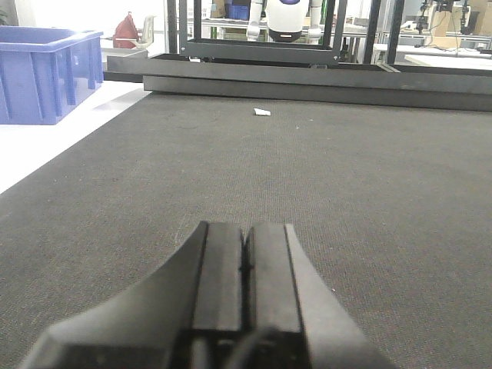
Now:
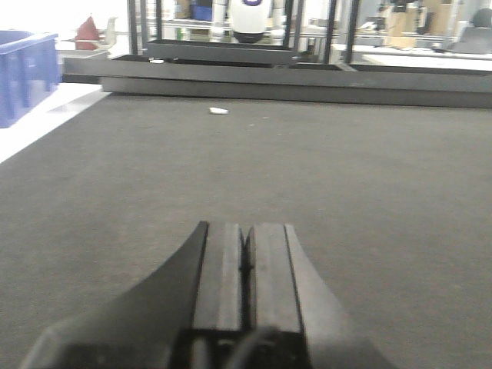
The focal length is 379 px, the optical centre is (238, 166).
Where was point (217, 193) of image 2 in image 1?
[269, 200]
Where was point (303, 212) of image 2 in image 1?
[363, 225]
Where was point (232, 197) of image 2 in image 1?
[285, 205]
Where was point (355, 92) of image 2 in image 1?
[405, 95]
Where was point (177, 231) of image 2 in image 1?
hidden
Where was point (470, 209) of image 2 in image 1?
out of view
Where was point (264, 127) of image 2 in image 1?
[310, 131]
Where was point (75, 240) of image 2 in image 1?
[129, 245]
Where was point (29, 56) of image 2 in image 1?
[76, 54]
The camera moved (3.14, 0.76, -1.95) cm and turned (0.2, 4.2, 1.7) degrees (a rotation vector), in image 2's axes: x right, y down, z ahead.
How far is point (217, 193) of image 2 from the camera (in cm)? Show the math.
Match in image 1: (269, 200)
Lens distortion: small
Without the rotation = (269, 200) rotated by (-0.2, -4.2, -1.7) degrees = (242, 201)
Disparity in x = 242 − 217 = 25 px
Pixels from centre = 242 − 238 = 4 px
Depth = (focal length × move right − pixels from centre × move ahead) ÷ disparity = (379 × 3.14 − 4 × (-1.95)) ÷ 25 = (1190.06 − (-7.8)) ÷ 25 = 1197.86 ÷ 25 = 47.9 cm
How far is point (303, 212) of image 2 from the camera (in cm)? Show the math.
Match in image 1: (363, 225)
Lens distortion: small
Without the rotation = (363, 225) rotated by (-0.2, -4.2, -1.7) degrees = (335, 222)
Disparity in x = 335 − 303 = 32 px
Pixels from centre = 335 − 238 = 97 px
Depth = (focal length × move right − pixels from centre × move ahead) ÷ disparity = (379 × 3.14 − 97 × (-1.95)) ÷ 32 = (1190.06 − (-189.15)) ÷ 32 = 1379.21 ÷ 32 = 43.1 cm
